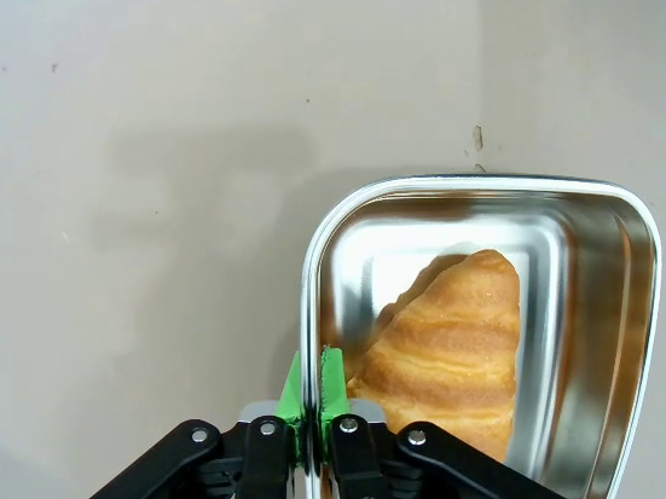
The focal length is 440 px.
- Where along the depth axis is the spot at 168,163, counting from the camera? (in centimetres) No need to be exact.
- Roughly 17 cm.
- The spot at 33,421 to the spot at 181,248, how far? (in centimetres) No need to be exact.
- Roughly 13 cm.
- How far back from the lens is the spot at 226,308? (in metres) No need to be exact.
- Roughly 0.18 m.
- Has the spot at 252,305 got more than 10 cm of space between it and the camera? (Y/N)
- Y.
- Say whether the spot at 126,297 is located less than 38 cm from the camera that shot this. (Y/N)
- Y.
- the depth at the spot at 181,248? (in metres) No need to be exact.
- Roughly 0.17 m.
